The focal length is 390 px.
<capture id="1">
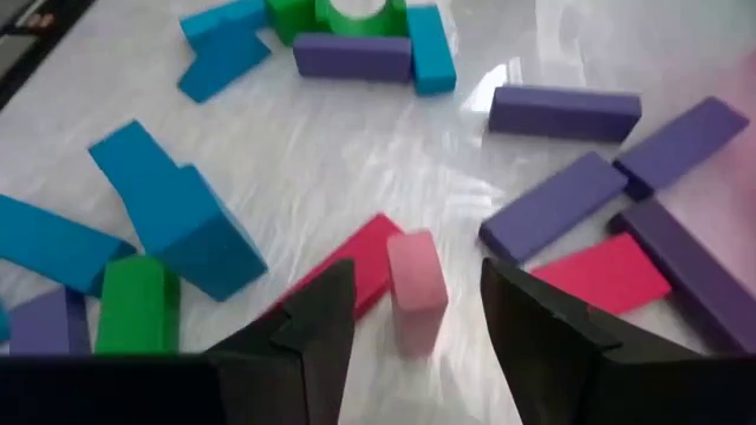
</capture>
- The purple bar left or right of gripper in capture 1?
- Right
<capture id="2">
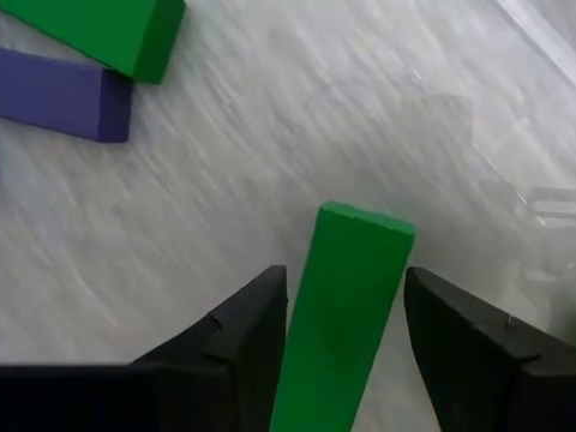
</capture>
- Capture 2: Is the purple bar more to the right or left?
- Left
